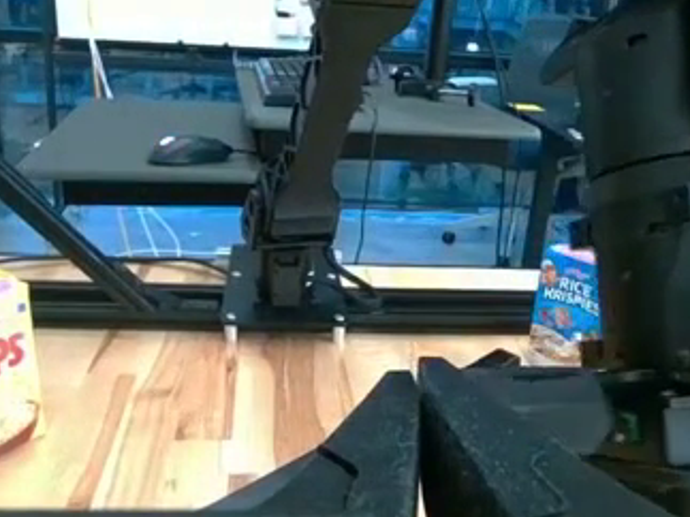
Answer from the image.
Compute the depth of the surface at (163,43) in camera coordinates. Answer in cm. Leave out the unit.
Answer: 297.0
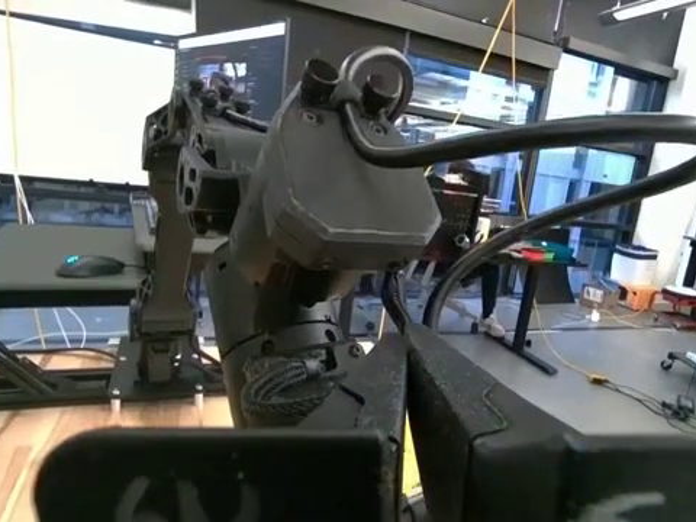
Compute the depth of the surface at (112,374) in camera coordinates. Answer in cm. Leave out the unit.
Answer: 68.4
